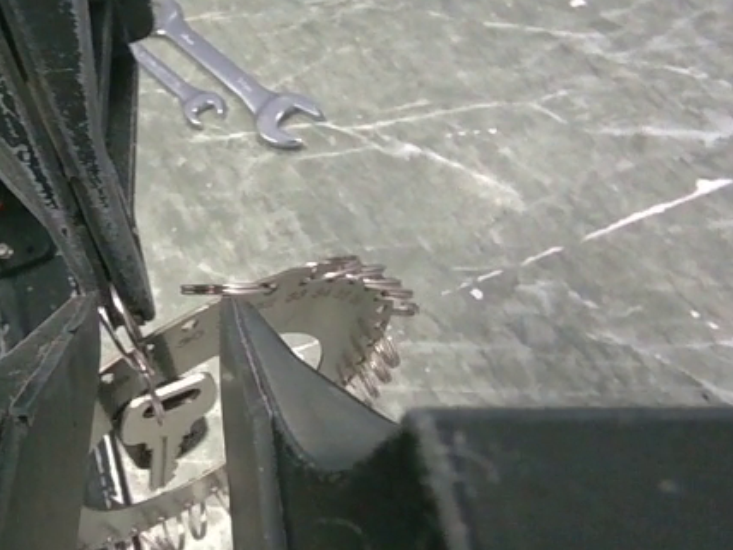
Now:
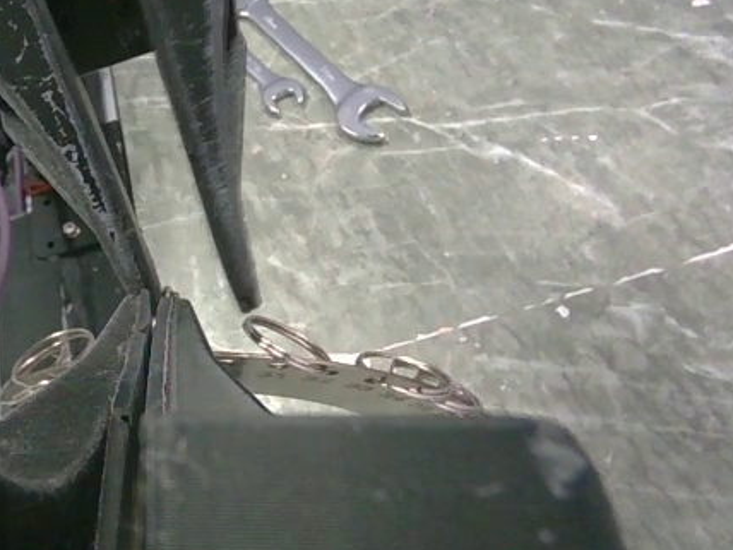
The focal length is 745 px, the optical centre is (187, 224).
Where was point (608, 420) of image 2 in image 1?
[524, 391]
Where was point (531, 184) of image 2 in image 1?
[441, 177]
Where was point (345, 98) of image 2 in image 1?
[262, 107]
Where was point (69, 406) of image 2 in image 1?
on the gripper
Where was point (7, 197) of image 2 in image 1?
out of view
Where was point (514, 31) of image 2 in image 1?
[415, 37]
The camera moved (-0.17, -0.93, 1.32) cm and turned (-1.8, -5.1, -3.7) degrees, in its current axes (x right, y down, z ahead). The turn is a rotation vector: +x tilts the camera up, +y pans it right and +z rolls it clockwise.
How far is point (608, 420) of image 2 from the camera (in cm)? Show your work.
Same point in image 1: (524, 391)
Lens distortion: small
Without the rotation = (524, 391) rotated by (1.8, 5.1, 3.7) degrees = (593, 398)
Shift in y = 398 - 420 = -22 px
Pixels from centre = 398 - 224 = 174 px
Depth = (focal length · move down - pixels from centre · move ahead) / shift = (745 · (-0.93) - 174 · 1.32) / (-22) = (-692.85 - 229.68) / (-22) = -922.53 / (-22) = 41.9 cm
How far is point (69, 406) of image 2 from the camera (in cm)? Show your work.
Same point in image 1: it moves with the camera, so can't triangulate
Depth by eye ≈ 8.8 cm
